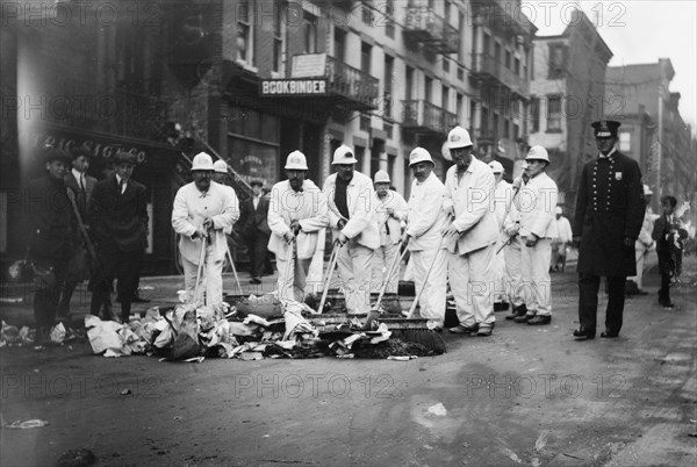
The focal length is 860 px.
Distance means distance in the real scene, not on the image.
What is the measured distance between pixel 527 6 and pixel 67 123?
5820 mm

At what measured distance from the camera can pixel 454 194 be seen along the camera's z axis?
930cm

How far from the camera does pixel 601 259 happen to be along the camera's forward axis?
8.62 m

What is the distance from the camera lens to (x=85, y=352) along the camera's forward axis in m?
7.72

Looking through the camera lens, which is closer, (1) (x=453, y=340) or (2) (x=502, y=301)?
(1) (x=453, y=340)

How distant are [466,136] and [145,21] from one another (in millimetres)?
3990

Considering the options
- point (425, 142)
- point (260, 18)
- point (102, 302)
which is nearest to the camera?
point (102, 302)

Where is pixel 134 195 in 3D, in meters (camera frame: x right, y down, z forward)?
(-2.29, -0.40, 9.23)

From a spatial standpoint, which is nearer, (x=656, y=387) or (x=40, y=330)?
(x=656, y=387)

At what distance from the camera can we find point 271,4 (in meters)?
17.1

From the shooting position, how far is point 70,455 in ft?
13.5

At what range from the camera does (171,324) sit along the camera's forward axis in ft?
24.9

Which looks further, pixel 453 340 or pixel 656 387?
pixel 453 340

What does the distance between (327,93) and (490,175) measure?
10.8 m

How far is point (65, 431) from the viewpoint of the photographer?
15.4 feet

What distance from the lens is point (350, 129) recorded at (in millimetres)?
21203

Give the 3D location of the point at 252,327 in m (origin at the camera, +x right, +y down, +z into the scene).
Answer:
(-0.89, 0.87, 8.02)

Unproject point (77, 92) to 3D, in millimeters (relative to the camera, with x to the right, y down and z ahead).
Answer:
(-2151, -1119, 6848)

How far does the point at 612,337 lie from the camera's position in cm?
876

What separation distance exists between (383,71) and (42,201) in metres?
21.4

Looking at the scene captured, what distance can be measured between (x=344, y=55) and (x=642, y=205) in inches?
646

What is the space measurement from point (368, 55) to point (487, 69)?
577 inches

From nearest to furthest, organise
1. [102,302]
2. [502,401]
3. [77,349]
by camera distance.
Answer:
[502,401] → [77,349] → [102,302]
